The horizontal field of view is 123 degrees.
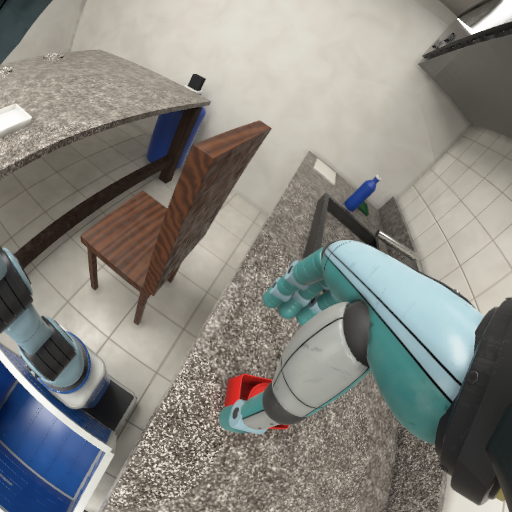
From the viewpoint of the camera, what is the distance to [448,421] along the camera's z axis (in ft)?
0.115

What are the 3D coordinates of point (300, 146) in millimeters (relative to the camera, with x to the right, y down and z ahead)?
(424, -1043, 2081)

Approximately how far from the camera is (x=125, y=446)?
2.758ft

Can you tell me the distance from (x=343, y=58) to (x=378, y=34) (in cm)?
41.7

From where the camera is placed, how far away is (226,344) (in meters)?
0.598

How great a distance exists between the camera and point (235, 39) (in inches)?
61.59

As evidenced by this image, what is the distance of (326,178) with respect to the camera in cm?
178.0

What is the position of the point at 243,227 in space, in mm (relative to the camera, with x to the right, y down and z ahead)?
(-124, -283, 2354)

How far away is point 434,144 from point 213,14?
7.949 ft

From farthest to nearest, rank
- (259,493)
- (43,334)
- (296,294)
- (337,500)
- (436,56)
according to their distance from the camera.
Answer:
(436,56) → (337,500) → (259,493) → (43,334) → (296,294)

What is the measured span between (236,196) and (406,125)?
191.6cm

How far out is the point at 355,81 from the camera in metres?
1.533

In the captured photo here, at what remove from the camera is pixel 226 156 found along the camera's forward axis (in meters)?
0.560

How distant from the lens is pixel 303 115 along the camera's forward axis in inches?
74.22

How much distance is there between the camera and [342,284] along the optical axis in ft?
0.335

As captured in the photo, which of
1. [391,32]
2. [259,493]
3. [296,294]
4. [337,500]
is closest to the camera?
[296,294]

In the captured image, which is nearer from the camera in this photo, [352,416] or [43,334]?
[43,334]

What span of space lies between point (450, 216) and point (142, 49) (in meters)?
3.387

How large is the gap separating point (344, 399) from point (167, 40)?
10.500ft

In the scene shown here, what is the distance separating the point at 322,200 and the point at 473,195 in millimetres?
1082

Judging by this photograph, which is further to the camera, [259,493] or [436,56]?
[436,56]

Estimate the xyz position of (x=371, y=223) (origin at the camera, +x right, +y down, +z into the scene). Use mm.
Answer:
(953, -268, 1797)

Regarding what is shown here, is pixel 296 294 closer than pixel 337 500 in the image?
Yes
